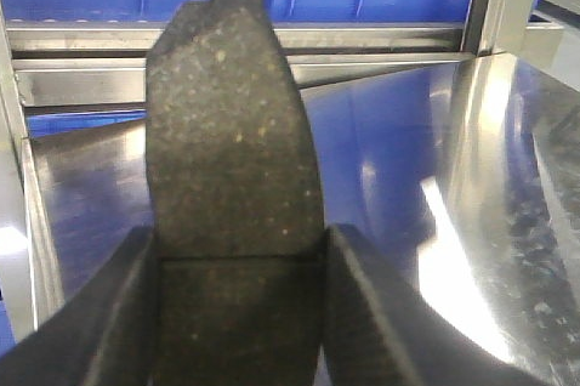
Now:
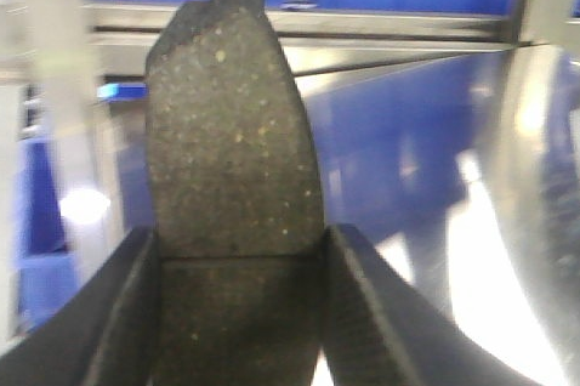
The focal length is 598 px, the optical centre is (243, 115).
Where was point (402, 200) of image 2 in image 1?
hidden
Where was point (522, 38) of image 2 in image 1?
[480, 47]
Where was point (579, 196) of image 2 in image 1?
[548, 225]
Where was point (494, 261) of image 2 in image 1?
[463, 309]
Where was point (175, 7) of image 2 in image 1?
[112, 26]
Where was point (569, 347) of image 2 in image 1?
out of view
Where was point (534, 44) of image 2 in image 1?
[492, 53]
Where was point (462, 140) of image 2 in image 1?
[424, 164]
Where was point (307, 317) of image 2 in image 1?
moved
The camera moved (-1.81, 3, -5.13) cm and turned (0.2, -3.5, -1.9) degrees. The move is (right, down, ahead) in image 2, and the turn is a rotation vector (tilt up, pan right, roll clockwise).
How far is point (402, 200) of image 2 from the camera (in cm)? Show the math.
Same point in image 1: hidden, so can't triangulate
Depth ≈ 51.7 cm
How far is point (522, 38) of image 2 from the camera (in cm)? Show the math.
Same point in image 1: (480, 47)
Lens distortion: small
With the camera's turn undone = (480, 47) rotated by (-0.2, 3.5, 1.9) degrees = (525, 56)
Disparity in y = 56 − 38 = 18 px
Pixels from centre = 56 − 115 = -59 px
Depth = (focal length × move down − pixels from centre × move ahead) / disparity = (598 × 3 − (-59) × (-5.13)) / 18 = (1794 − 302.67) / 18 = 1491.33 / 18 = 82.9 cm
